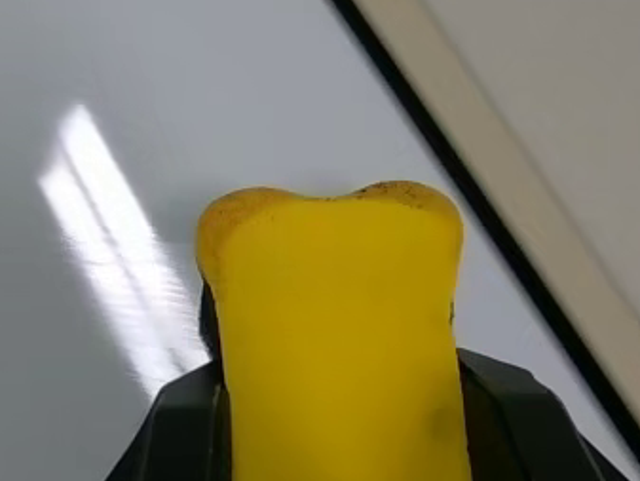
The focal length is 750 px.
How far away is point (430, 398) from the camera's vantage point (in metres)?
0.09

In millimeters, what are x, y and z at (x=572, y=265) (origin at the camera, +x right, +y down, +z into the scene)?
(42, 4, 129)

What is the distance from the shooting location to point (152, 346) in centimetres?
11.4

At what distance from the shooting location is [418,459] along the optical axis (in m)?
0.08

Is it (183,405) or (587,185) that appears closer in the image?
(183,405)

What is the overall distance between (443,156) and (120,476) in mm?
81

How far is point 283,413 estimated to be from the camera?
0.267ft

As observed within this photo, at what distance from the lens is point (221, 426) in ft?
0.26

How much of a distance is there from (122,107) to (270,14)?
0.03 meters

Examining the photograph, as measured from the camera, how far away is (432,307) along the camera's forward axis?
0.302ft

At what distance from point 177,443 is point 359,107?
73 mm

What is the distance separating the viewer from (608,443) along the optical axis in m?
0.12

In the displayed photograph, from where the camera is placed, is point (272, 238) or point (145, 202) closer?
point (272, 238)

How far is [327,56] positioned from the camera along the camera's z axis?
0.429 ft

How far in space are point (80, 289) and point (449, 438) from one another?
0.203 feet

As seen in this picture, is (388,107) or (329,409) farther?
(388,107)

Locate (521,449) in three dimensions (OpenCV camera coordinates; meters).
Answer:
(0.019, 0.020, 0.072)

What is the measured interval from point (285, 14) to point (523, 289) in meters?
0.06

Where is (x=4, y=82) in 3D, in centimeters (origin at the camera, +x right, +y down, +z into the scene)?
(-5.2, -2.6, 12.3)

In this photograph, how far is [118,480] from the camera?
0.226ft
